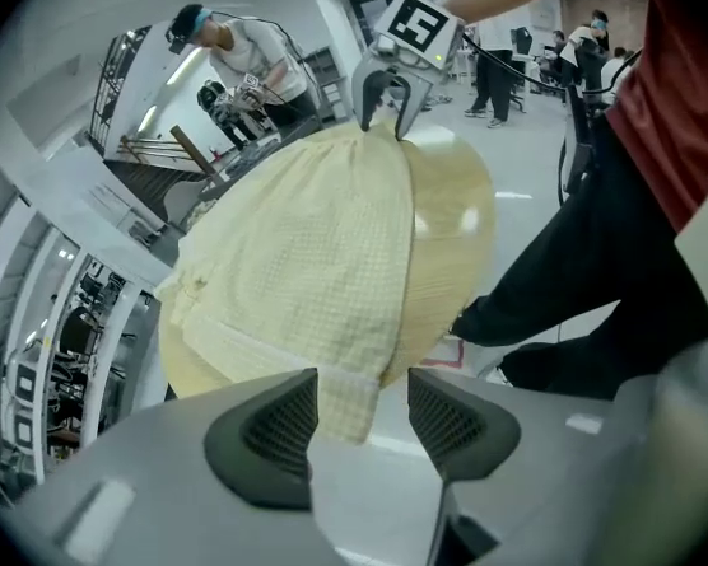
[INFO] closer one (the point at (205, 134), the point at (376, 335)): the point at (376, 335)
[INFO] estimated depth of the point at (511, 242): 875 mm
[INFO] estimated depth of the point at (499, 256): 871 mm
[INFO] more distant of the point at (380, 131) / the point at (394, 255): the point at (380, 131)
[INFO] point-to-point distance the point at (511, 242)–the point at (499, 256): 131 mm
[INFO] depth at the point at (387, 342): 128 mm
